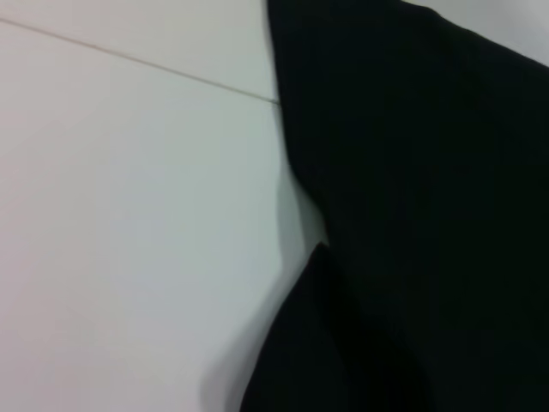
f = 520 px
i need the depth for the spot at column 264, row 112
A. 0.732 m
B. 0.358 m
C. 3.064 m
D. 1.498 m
B
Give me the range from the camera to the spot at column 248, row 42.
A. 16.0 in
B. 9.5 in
A
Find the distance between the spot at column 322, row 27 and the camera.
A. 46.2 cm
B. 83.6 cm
A
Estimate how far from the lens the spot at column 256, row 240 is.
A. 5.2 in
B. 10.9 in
B
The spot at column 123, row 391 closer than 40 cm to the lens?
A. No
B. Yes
B
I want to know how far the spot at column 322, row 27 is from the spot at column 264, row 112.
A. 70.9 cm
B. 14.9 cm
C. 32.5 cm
B
